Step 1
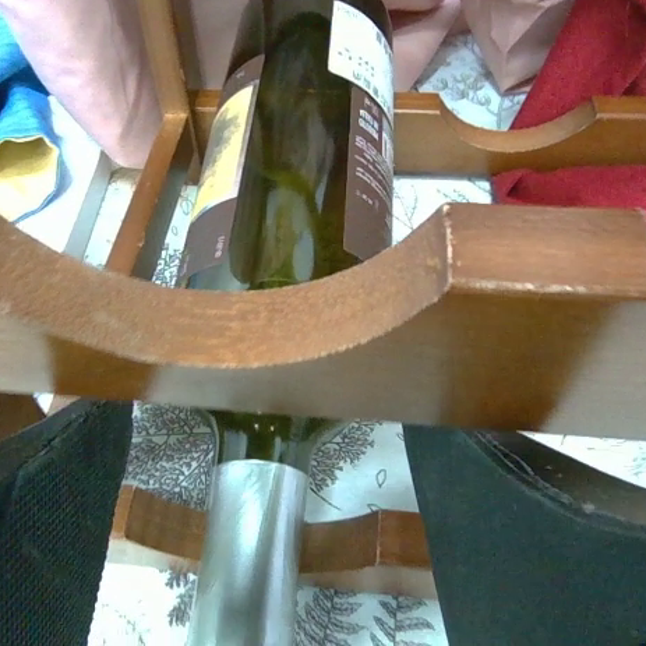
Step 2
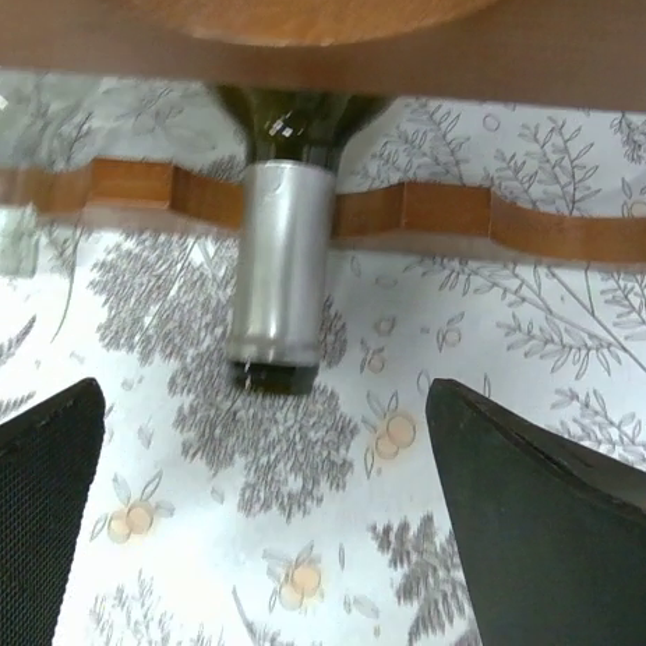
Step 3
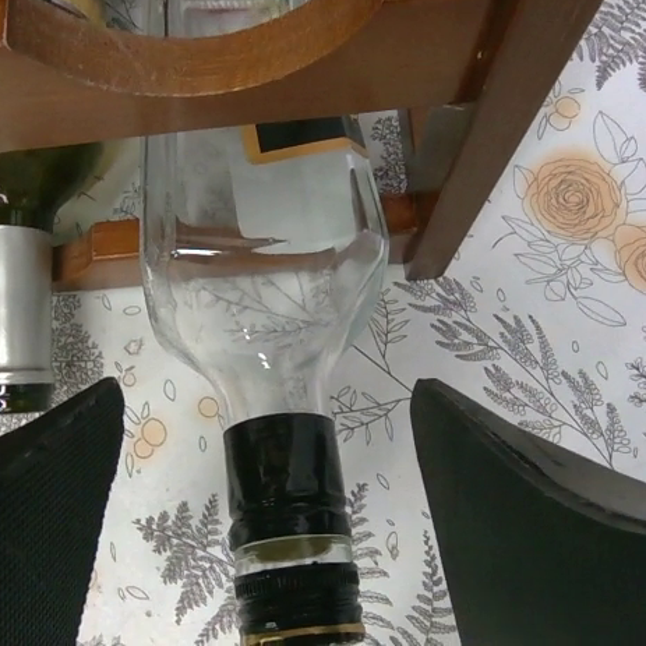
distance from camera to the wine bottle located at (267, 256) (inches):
6.2
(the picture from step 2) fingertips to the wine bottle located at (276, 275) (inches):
1.6
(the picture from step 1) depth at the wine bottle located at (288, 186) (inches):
7.8
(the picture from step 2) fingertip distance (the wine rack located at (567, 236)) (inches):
4.6
